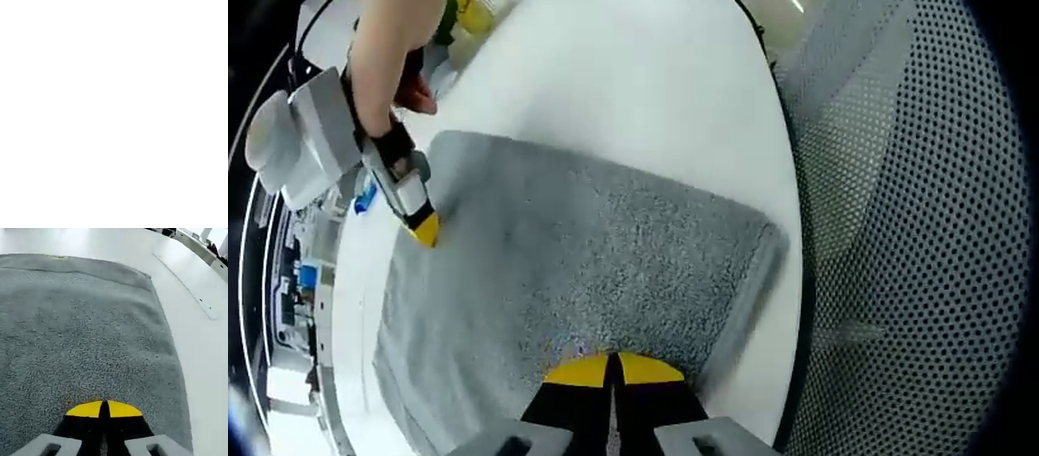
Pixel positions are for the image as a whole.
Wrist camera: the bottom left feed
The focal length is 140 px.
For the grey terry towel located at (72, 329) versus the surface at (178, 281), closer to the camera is the grey terry towel located at (72, 329).
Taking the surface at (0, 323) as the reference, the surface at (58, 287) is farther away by 0.05 m.
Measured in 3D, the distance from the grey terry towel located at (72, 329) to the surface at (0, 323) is 0.09 m.
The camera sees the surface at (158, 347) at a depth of 0.17 m.
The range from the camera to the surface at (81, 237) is 0.32 m.
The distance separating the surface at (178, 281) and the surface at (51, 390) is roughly 0.35 m.
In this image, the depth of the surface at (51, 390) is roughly 0.11 m.
